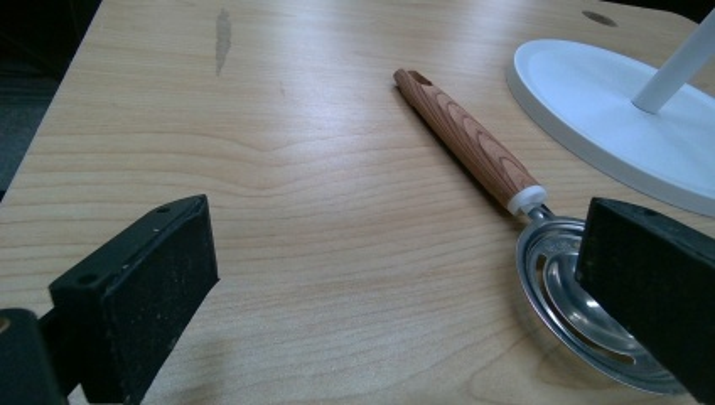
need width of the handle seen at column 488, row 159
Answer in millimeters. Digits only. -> 20
